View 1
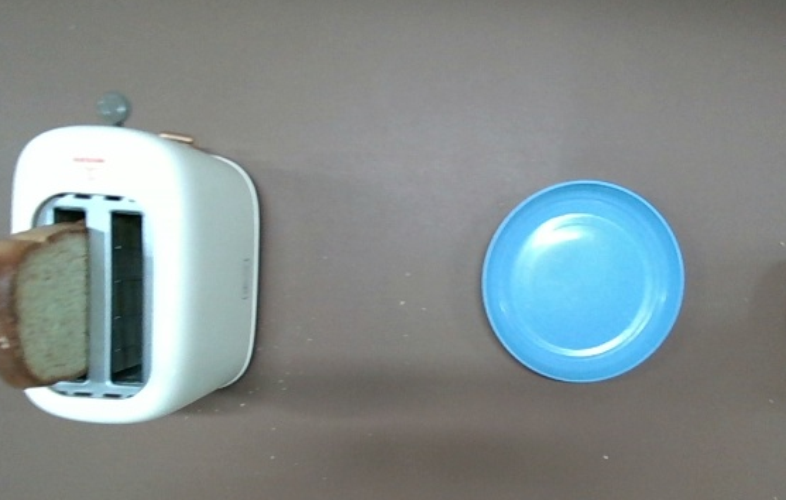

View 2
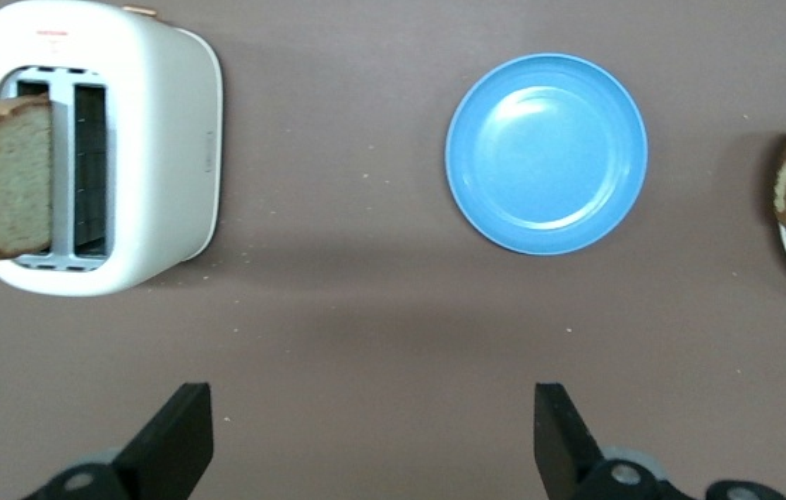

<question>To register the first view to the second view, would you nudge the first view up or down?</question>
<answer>up</answer>
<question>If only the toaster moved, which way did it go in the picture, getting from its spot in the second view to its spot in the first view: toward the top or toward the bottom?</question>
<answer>toward the bottom</answer>
